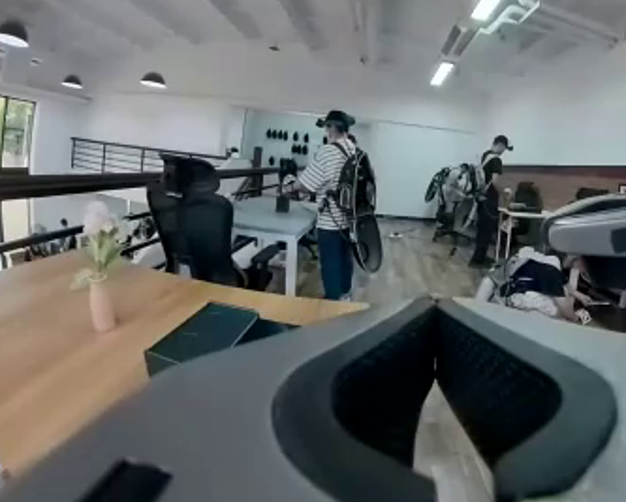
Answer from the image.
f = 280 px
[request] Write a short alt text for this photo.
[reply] Wrist-camera view of a bright workspace with a wooden desk, a black office chair and people at work in the background.
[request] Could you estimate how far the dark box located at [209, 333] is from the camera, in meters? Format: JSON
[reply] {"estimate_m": 0.67}
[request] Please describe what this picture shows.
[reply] A wide view of a bright office-like room with white walls, where people wearing backpacks are working near tables, with a wooden desk, a flower in a vase and a black office chair in the nearer part of the scene.
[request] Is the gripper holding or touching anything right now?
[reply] No, the gripper's jaws look empty and don't appear to be touching anything.
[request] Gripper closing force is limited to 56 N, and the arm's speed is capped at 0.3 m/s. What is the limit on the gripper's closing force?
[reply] The gripper's closing force is limited to 56 N.
